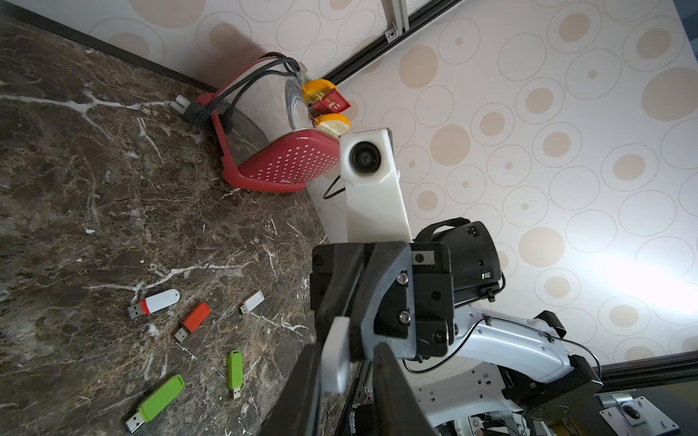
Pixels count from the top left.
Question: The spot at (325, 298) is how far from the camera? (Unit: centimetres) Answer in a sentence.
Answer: The depth of the spot at (325, 298) is 11.2 centimetres.

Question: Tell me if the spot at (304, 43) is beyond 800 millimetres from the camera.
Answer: no

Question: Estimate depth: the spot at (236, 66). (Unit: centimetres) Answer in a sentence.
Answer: The distance from the camera to the spot at (236, 66) is 54.6 centimetres.

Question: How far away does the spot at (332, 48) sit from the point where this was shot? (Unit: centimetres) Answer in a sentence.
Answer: The camera sees the spot at (332, 48) at a depth of 64.6 centimetres.

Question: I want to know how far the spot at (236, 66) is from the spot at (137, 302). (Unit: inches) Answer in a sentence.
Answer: The real-world distance between the spot at (236, 66) and the spot at (137, 302) is approximately 19.2 inches.

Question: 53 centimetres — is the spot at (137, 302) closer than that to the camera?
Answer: yes

